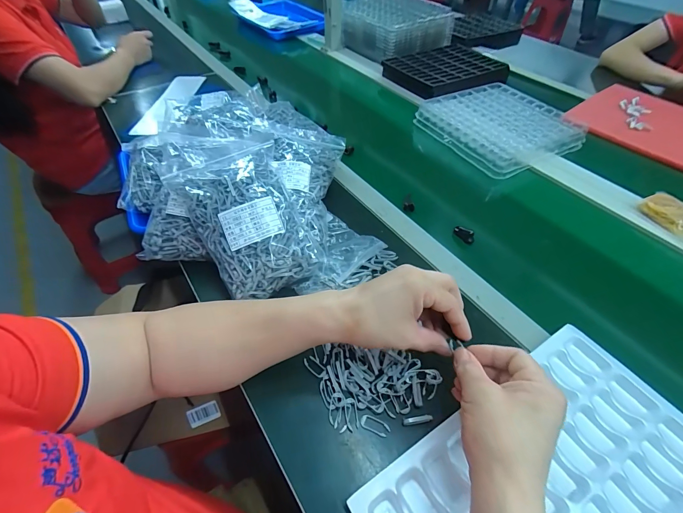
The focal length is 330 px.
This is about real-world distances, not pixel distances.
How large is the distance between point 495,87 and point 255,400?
830 millimetres

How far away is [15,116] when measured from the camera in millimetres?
852

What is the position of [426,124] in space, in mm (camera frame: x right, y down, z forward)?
(191, -295, 733)

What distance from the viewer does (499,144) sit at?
63.0cm

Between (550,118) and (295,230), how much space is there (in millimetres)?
607

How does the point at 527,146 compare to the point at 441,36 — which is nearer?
the point at 527,146

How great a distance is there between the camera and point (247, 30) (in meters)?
1.242

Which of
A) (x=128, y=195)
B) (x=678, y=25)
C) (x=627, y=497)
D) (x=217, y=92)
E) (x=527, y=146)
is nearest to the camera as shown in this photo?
(x=627, y=497)

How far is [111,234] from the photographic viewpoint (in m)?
1.482

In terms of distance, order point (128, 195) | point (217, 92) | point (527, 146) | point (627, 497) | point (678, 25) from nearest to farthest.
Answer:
point (627, 497), point (128, 195), point (527, 146), point (217, 92), point (678, 25)

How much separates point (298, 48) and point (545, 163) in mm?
901

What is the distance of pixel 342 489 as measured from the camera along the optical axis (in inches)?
12.28

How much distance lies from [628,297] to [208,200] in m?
0.830

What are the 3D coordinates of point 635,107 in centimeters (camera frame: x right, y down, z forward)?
(67.4, -34.1, 75.4)

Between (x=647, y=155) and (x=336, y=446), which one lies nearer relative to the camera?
(x=336, y=446)

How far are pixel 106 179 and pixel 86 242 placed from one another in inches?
12.20

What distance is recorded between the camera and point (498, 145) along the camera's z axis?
627 mm

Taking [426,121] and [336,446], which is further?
[426,121]

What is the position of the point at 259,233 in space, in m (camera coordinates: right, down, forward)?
(-0.102, -0.028, 0.412)

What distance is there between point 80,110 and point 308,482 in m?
1.130

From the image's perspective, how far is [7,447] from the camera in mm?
182

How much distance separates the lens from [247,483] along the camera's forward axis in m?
0.533

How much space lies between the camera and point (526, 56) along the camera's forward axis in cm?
120.7
